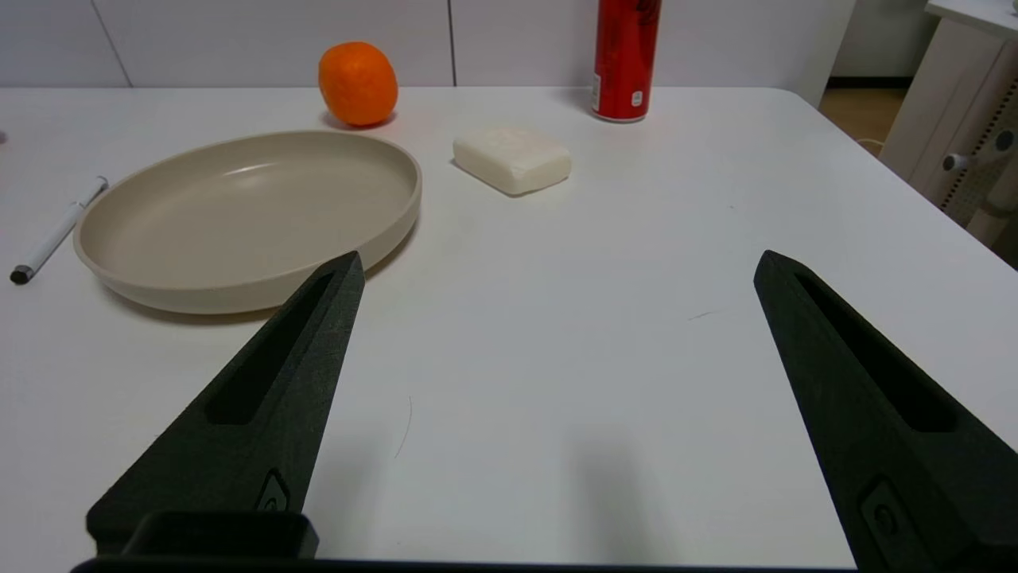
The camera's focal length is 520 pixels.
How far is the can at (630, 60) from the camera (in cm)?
47.5
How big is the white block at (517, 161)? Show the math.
Physical size ≈ 9.7 cm
Opposite edges: (456, 161), (570, 161)
Apparent size = 570 - 456 = 114 px
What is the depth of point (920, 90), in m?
1.363
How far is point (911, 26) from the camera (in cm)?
248.7
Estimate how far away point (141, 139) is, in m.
0.490
